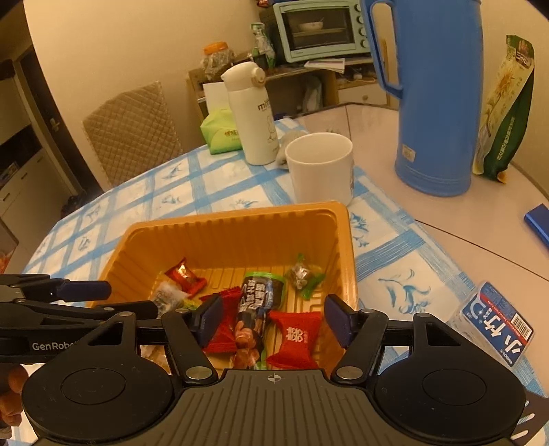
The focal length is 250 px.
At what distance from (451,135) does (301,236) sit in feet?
0.80

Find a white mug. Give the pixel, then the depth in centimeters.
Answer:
(321, 168), 27.5 centimeters

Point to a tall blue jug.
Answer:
(435, 103)

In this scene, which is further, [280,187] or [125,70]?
[125,70]

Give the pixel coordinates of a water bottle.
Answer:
[253, 120]

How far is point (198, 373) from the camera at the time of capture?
5.7cm

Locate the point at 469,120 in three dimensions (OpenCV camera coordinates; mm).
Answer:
(253, -151, 235)

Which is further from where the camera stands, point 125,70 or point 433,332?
point 125,70

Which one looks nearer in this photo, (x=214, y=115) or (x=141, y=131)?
(x=214, y=115)

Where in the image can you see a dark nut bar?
(257, 312)

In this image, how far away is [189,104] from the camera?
1.18 meters

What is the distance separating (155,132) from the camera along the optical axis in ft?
3.42

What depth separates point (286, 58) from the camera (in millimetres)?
911

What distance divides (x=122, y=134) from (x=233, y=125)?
0.83 metres

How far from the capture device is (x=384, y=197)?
1.101 ft

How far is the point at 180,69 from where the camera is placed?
1038 millimetres

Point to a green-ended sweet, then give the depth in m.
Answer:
[304, 276], 0.250 m

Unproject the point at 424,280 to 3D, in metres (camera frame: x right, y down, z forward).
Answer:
(0.159, 0.046, 0.235)

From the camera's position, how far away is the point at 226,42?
100.9cm

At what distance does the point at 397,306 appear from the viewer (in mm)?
225

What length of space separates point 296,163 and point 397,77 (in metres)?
0.19

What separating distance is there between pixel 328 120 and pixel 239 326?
522 mm

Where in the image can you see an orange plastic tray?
[220,226]
